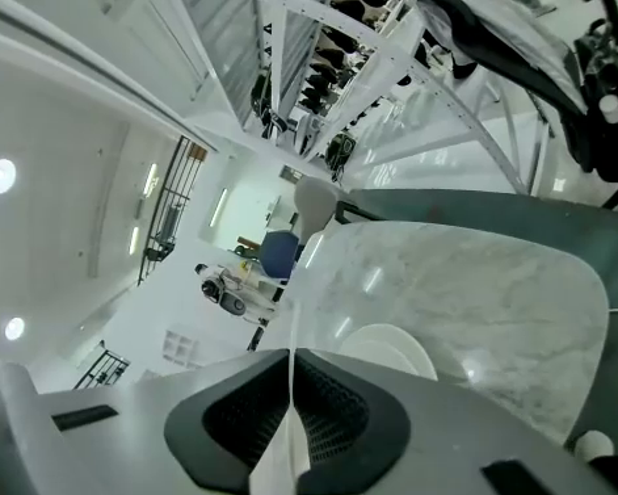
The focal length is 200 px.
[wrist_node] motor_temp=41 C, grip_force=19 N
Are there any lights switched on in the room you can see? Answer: Yes, several are on.
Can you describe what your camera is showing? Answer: A tilted wide-angle view past black gripper fingers shows a marbled table with a round white dish on it, in a bright white room with chairs, racks of dark items and ceiling lights.
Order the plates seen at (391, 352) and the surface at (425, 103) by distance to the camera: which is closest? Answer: the plates seen at (391, 352)
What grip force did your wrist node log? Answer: The logged grip force was 19 N.
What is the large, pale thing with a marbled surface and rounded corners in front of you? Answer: A tabletop.
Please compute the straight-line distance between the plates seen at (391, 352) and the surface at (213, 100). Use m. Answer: 3.32m
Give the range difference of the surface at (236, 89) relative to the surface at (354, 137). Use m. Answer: -1.01m
